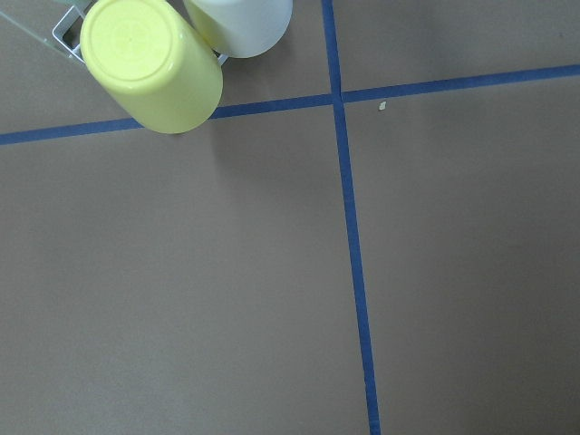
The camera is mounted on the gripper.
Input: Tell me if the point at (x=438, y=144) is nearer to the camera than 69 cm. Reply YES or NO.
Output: YES.
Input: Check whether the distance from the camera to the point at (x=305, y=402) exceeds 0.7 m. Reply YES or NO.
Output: NO.
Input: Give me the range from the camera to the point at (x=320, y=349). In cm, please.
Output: 39.2 cm.
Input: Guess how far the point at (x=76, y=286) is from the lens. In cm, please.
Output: 39.2 cm.
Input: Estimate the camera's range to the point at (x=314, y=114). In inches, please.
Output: 15.0 in.
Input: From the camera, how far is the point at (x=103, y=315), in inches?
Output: 15.5 in.
